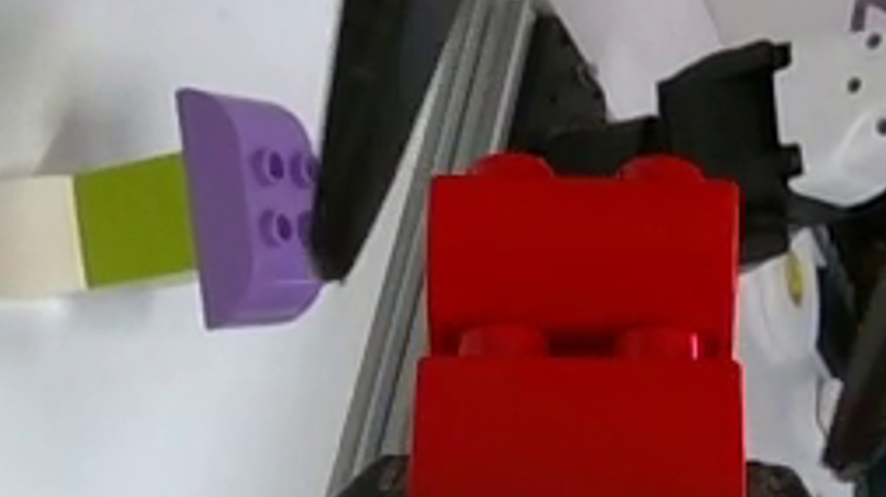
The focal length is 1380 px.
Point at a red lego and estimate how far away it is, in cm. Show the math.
Location: (579, 421)
Opposite edges: (420, 402), (742, 410)
Apparent span = √((742 − 420)² + (410 − 402)²) = 322 px
Real span ≈ 3.1 cm
Distance = focal length × real span / apparent span = 1380 × 3.1 / 322 = 13.3 cm
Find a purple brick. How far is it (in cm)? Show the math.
Location: (250, 162)
Opposite edges: (242, 98), (271, 324)
Apparent span = √((271 − 242)² + (324 − 98)²) = 228 px
Real span ≈ 5.9 cm
Distance = focal length × real span / apparent span = 1380 × 5.9 / 228 = 35.7 cm
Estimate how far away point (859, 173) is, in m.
0.566
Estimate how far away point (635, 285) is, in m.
0.141
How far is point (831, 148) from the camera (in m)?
0.563
